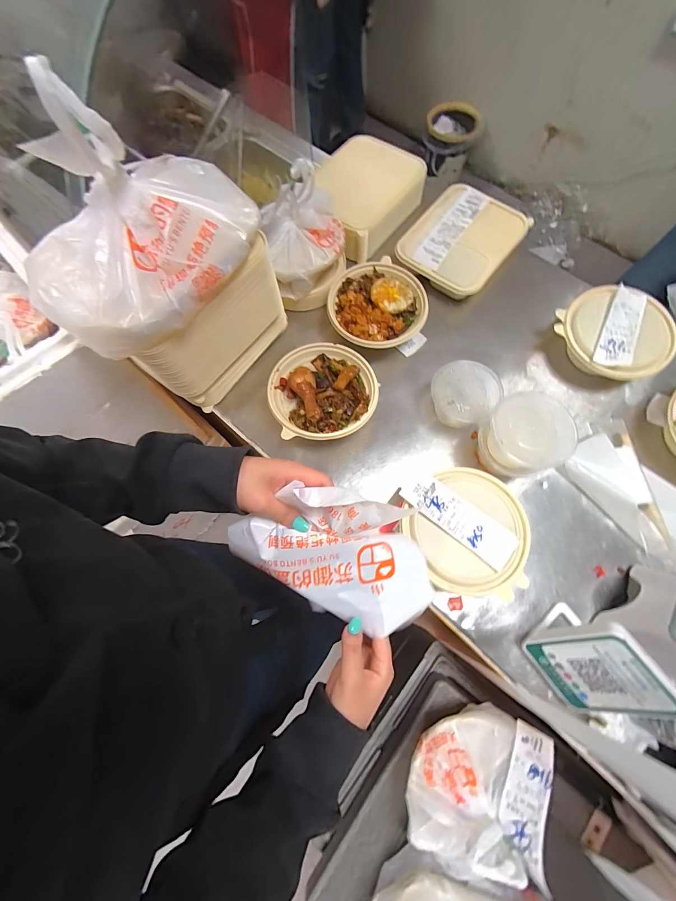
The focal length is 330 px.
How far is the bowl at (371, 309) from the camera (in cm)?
63.3
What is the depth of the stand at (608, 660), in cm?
42.0
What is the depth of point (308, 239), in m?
0.520
